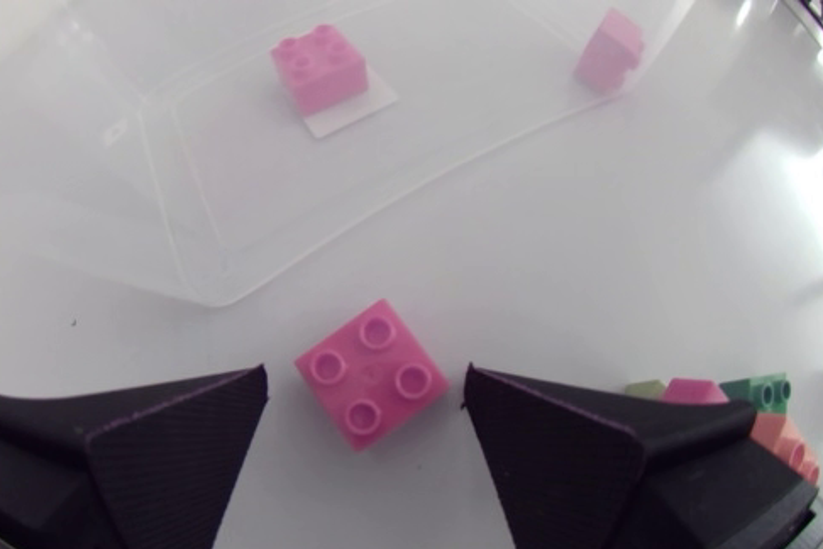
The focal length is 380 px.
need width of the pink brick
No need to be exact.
0.03 m

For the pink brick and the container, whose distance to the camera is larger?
The container

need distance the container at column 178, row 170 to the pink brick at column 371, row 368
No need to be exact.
0.12 m

